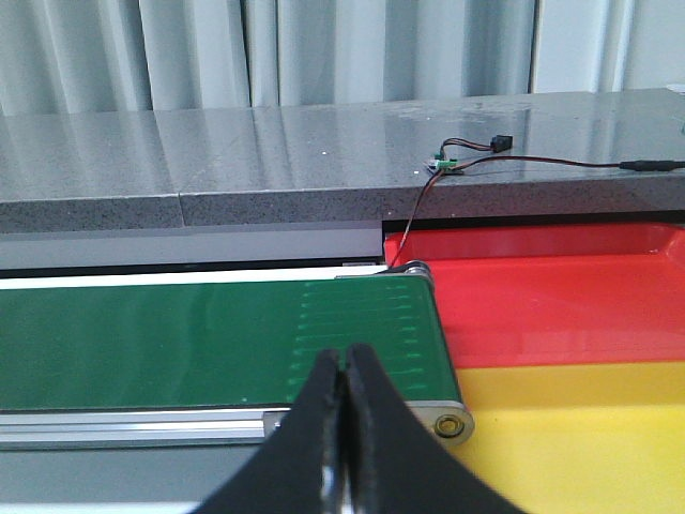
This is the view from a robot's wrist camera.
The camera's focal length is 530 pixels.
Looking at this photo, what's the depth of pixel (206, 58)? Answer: Around 1.185 m.
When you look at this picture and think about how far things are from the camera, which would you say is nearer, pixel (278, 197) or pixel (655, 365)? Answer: Pixel (655, 365).
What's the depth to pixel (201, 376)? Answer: Around 0.321 m.
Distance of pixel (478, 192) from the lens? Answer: Around 0.554 m.
